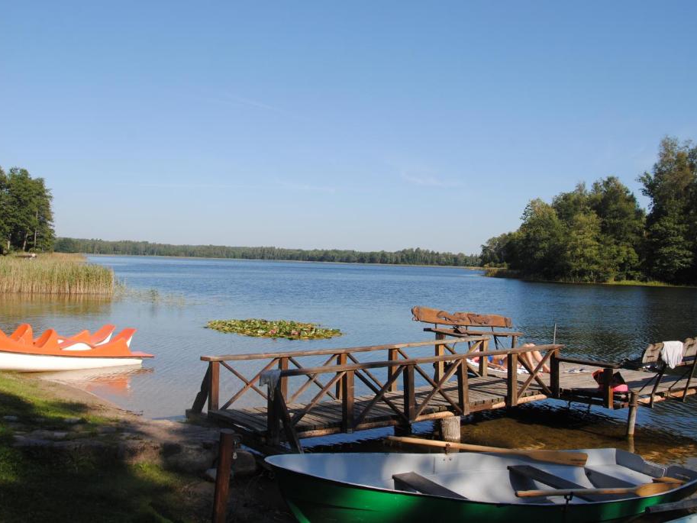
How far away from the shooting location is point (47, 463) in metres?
6.58

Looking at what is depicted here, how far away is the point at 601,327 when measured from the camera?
1258 inches

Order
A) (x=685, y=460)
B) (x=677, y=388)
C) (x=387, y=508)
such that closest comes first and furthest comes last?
(x=387, y=508), (x=685, y=460), (x=677, y=388)

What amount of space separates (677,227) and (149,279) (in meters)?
68.0

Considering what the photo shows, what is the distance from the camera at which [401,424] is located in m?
10.1

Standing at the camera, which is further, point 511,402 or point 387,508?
point 511,402

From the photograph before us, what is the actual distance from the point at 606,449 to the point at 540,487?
1.43 metres

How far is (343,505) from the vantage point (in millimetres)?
5875

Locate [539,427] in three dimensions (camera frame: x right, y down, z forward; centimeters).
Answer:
(408, 354, 1256)

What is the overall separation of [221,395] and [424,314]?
5265mm

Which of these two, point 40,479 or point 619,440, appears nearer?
point 40,479

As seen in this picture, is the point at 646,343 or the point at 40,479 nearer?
the point at 40,479

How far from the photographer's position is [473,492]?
6.96 metres

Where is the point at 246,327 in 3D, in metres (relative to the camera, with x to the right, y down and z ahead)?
(-4.60, 2.95, 26.40)

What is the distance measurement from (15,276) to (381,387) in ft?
108

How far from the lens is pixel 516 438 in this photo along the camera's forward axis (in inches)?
457

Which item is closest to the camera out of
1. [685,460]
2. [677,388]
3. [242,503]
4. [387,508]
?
[387,508]

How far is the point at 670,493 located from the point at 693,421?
7.84m

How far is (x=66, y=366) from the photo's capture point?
656 inches

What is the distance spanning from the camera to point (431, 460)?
6994mm

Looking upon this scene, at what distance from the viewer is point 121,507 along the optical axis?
5960 mm

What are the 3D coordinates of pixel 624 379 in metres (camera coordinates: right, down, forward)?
(6.25, 2.69, 13.35)

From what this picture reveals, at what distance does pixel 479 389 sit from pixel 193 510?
7414 millimetres
